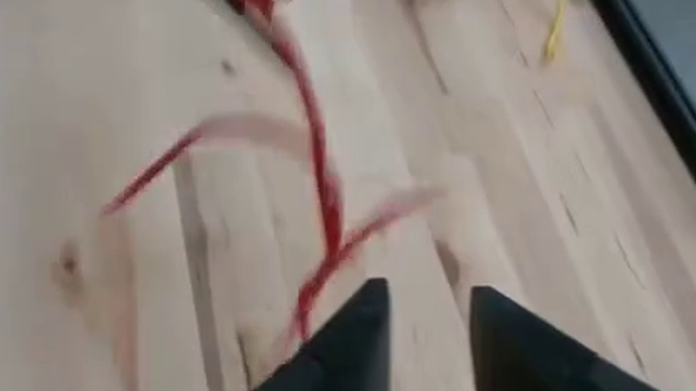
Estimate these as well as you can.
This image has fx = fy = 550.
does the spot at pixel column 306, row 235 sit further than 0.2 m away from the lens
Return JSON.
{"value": true}

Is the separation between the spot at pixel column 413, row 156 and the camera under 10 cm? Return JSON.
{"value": false}

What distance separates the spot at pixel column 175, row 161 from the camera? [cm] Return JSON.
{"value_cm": 29.0}

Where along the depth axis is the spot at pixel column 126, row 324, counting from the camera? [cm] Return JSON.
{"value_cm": 24.5}

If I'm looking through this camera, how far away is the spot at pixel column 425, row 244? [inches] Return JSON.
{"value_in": 11.9}

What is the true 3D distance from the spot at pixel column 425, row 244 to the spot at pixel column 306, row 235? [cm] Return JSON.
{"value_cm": 6.7}

